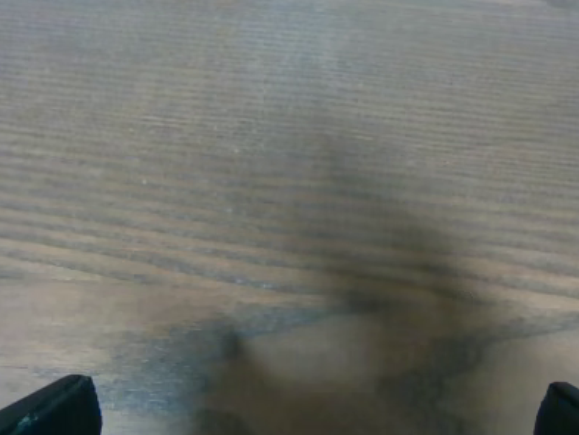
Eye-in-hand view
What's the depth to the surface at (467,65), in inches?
10 in.
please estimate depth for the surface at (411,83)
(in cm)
Looks like 24 cm.
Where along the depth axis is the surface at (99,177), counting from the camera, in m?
Estimated at 0.21 m.
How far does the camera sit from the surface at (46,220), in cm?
Looks like 20 cm.
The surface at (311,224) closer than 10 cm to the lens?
nope
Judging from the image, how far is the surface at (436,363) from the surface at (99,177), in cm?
16 cm
